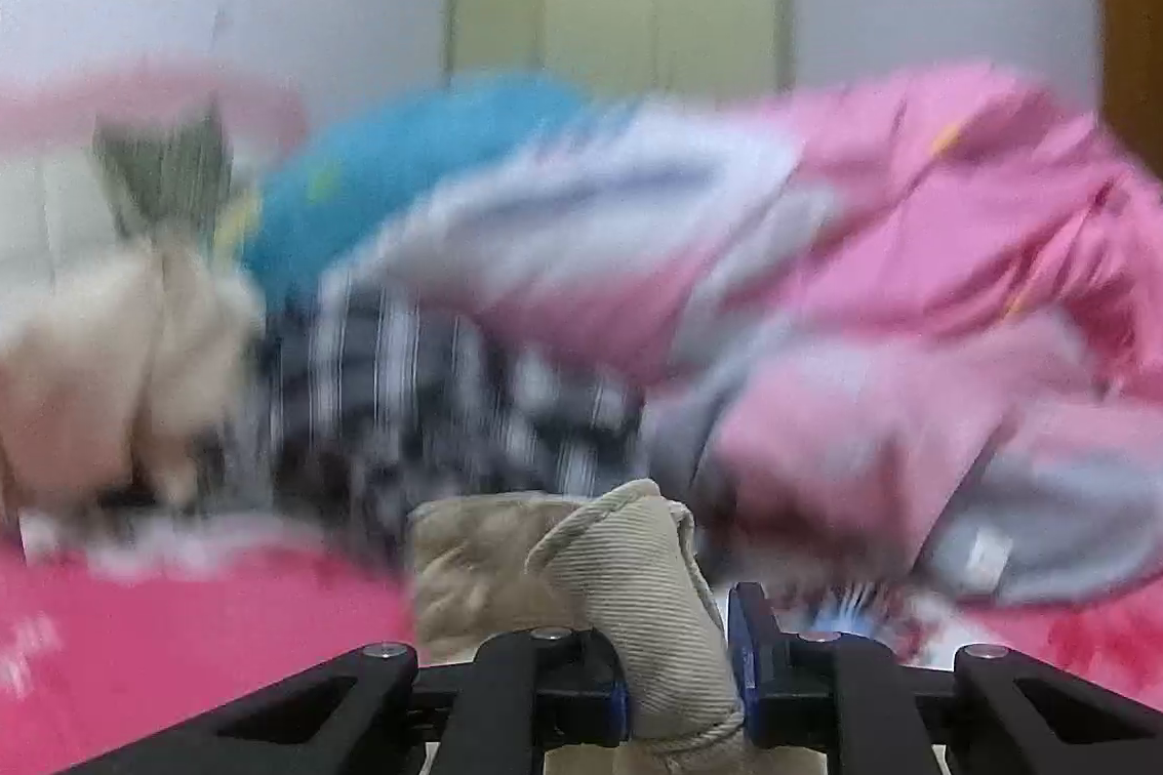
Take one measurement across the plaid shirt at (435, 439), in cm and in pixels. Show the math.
Actual size ≈ 20.4 cm
Opposite edges: (385, 558), (482, 332)
Size in the image = √((482 - 385)² + (558 - 332)²) = 246 px
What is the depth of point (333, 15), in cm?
163.6
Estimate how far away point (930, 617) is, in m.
0.507
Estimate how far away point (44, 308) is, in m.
0.481
